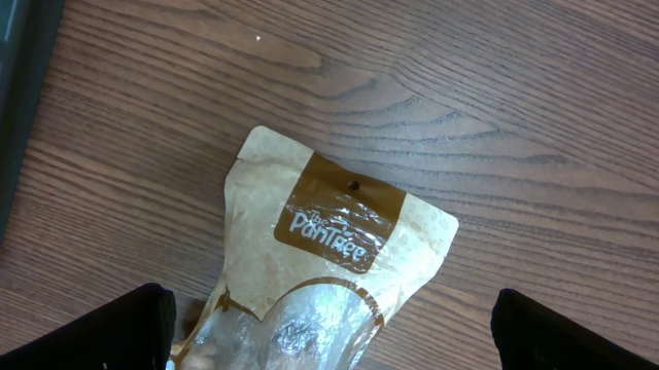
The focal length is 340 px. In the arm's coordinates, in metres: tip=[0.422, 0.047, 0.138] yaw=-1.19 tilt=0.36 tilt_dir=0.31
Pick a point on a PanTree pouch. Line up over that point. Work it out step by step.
PanTree pouch: pixel (337, 242)
Going straight down, the gripper lands at: (324, 220)
Gap right in the image ≈ 0.008 m
Gap up in the image ≈ -0.015 m
Image right, in the arm's axes = (cos(yaw), sin(yaw)) = (cos(-1.19), sin(-1.19)) = (0.372, -0.928)
Image up, in the arm's axes = (-sin(yaw), cos(yaw)) = (0.928, 0.372)
Move = gap right · image right + gap up · image up = 0.008 · (0.372, -0.928) + (-0.015) · (0.928, 0.372) = (-0.011, -0.013) m
Target = tip + move = (0.422, 0.047) + (-0.011, -0.013) = (0.411, 0.034) m
Length of the move = √((-0.011)² + (-0.013)²) = 0.017 m
Lined up to begin with (within 0.02 m)? 0.017 < 0.02, so yes
